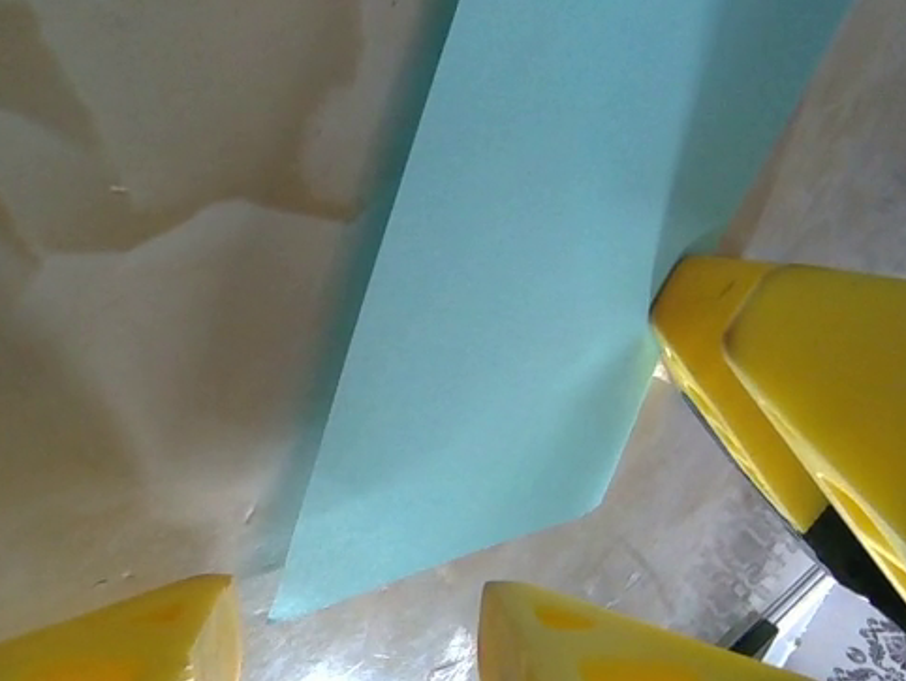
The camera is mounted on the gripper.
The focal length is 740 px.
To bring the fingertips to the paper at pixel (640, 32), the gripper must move 3.8 cm right, 6.6 cm up and 4.0 cm forward.
